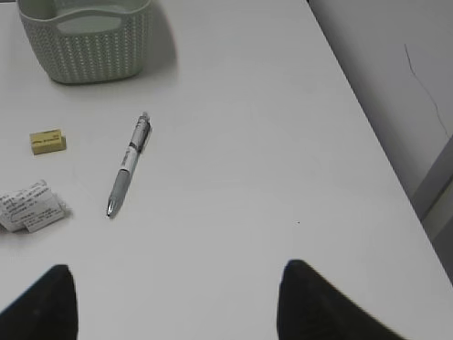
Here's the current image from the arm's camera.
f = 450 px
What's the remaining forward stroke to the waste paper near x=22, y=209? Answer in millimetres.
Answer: about 250 mm
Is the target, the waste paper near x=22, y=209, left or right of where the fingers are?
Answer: left
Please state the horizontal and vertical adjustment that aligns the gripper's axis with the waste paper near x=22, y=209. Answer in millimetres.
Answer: left 130 mm, down 91 mm
